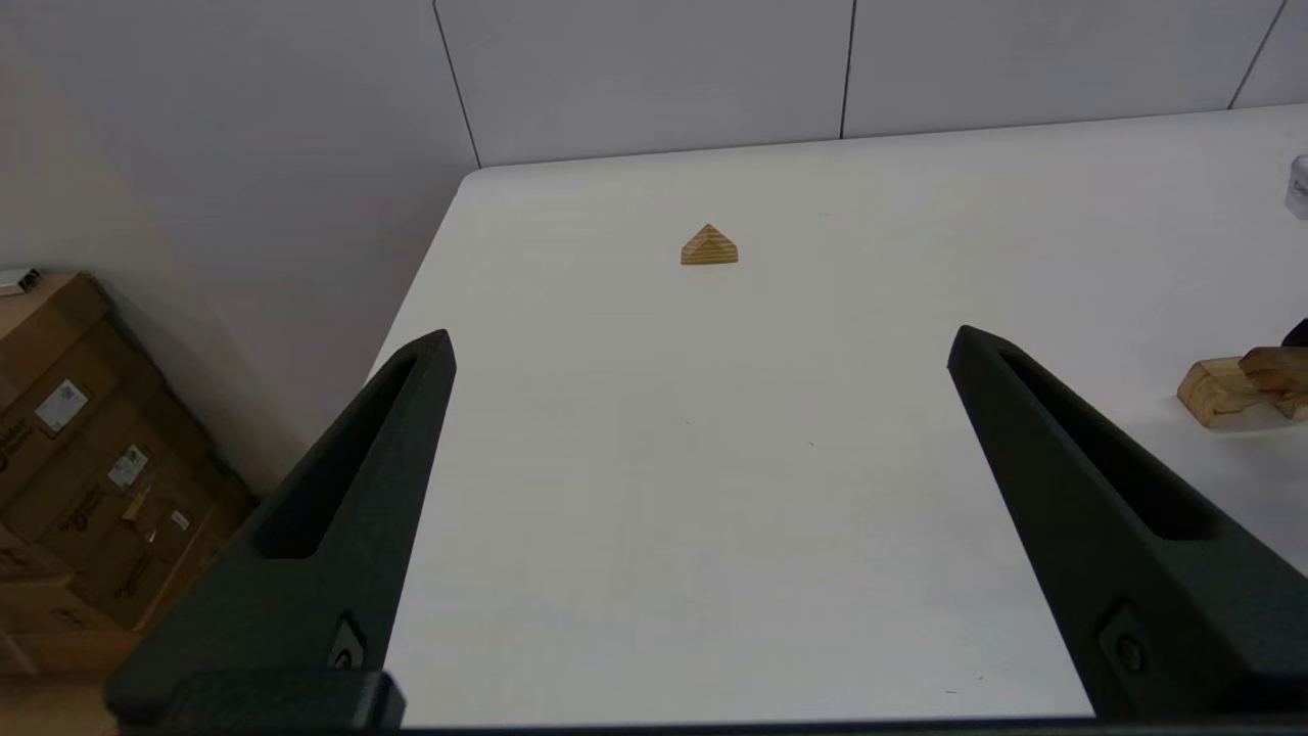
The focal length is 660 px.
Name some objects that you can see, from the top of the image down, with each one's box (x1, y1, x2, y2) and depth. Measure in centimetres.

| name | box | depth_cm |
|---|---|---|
| wooden triangle block | [681, 224, 739, 265] | 55.4 |
| brown cardboard box | [0, 274, 107, 409] | 84.2 |
| brown cardboard box | [0, 321, 135, 507] | 89.7 |
| brown cardboard box | [0, 357, 161, 579] | 87.2 |
| wooden block | [1177, 357, 1276, 427] | 38.2 |
| brown cardboard box | [6, 392, 209, 570] | 103.0 |
| brown cardboard box | [0, 576, 119, 635] | 92.6 |
| brown cardboard box | [13, 631, 142, 675] | 102.1 |

